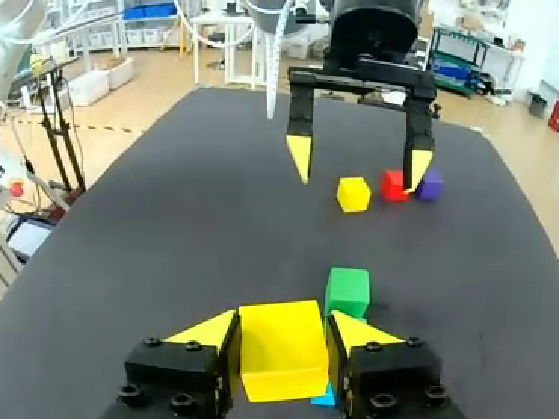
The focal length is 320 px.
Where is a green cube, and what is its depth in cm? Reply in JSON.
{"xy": [348, 289], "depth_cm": 22.9}
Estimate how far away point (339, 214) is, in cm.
38.6
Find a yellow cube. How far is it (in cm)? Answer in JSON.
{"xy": [354, 194], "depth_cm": 37.9}
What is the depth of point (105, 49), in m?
3.938
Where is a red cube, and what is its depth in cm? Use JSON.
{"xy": [395, 194], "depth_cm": 41.1}
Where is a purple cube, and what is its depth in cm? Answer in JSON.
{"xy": [431, 186], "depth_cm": 41.4}
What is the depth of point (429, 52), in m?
3.456
